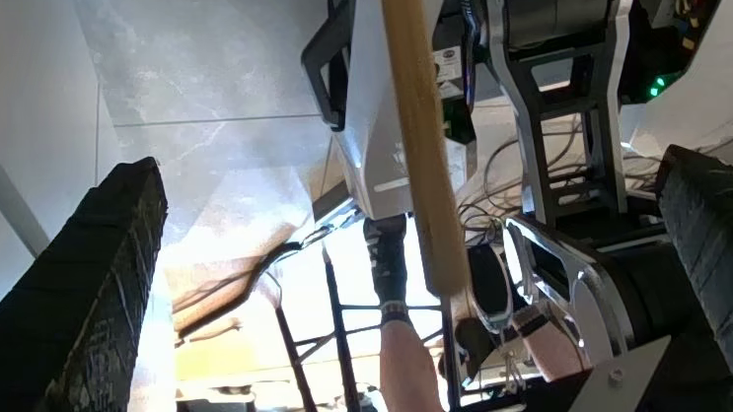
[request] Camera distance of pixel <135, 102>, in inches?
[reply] Approximately 38.5 in.
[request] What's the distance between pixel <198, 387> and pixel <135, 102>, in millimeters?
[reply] The distance is about 1499 mm.
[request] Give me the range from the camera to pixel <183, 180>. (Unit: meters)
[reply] I'd say 1.190 m.
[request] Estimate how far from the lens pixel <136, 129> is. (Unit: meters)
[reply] Its depth is about 1.033 m.
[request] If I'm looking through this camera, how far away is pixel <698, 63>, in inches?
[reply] Approximately 30.1 in.
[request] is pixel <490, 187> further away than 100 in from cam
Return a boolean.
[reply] False
